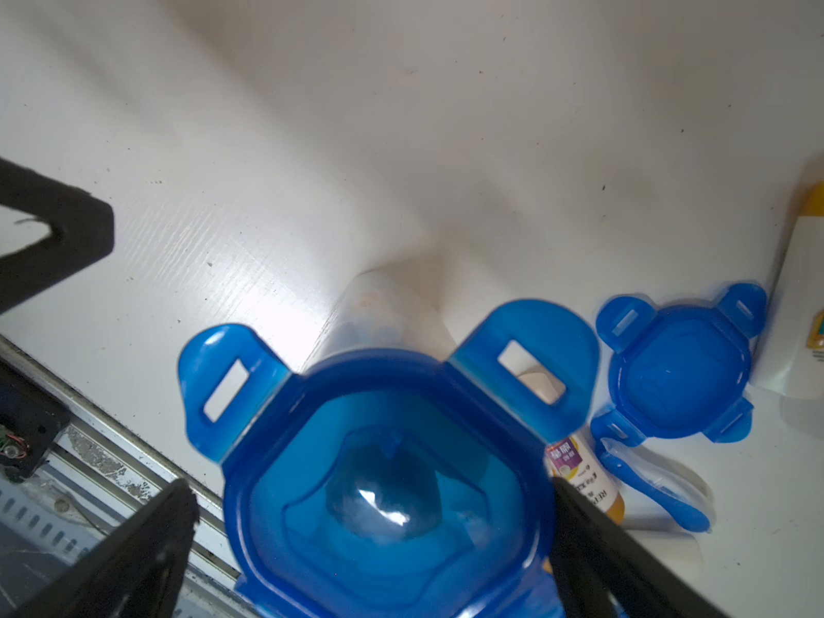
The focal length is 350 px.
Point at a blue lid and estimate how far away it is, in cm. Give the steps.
Pixel: (679, 372)
Endpoints: (611, 360), (750, 367)
Size in the image = √((750 − 611)² + (367 − 360)²) = 139 px
Physical size ≈ 9.4 cm
Distance from the camera = focal length × physical size ÷ size in the image = 350 × 9.4 ÷ 139 = 23.7 cm
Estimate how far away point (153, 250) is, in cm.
21.9
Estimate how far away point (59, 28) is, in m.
0.191
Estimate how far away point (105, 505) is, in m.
0.262
